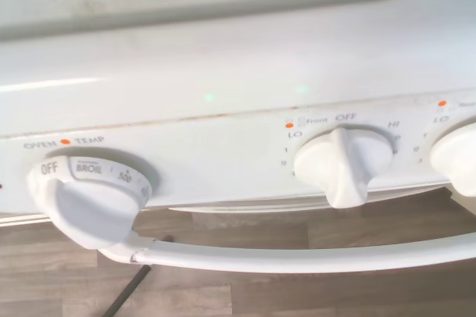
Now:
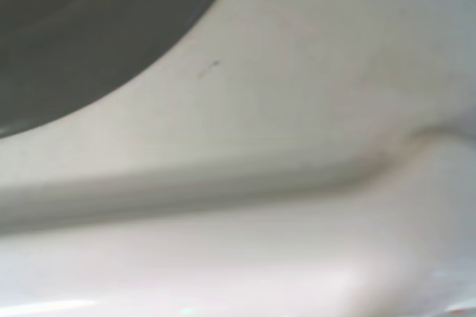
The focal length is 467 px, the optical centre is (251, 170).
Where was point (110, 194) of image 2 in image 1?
[242, 8]
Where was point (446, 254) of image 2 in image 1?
[434, 35]
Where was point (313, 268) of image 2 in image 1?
[358, 43]
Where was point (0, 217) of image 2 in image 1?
[182, 18]
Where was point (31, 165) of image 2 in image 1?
out of view
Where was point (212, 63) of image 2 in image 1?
out of view
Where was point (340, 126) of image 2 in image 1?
out of view
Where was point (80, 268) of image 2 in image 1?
[231, 38]
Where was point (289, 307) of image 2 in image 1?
[342, 76]
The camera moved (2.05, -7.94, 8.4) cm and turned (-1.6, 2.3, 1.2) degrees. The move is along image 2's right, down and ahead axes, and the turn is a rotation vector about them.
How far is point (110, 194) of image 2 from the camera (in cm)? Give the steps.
In image 1: (242, 8)
Lens distortion: small
With the camera's turn undone = (242, 8) rotated by (1.6, -2.3, -1.2) degrees = (219, -7)
Parallax in y = -7 - 194 = -201 px
Pixels from centre = -7 - 170 = -177 px
Depth = (focal length * move down - pixels from centre * move ahead) / parallax = (467 * (-7.94) - (-177) * 8.4) / (-201) = (-3707.98 - (-1486.8)) / (-201) = -2221.18 / (-201) = 11.1 cm
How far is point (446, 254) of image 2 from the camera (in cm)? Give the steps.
In image 1: (434, 35)
Lens distortion: small
With the camera's turn undone = (434, 35) rotated by (1.6, -2.3, -1.2) degrees = (411, 19)
Parallax in y = 19 - 254 = -235 px
Pixels from centre = 19 - 170 = -151 px
Depth = (focal length * move down - pixels from centre * move ahead) / parallax = (467 * (-7.94) - (-151) * 8.4) / (-235) = (-3707.98 - (-1268.4)) / (-235) = -2439.58 / (-235) = 10.4 cm
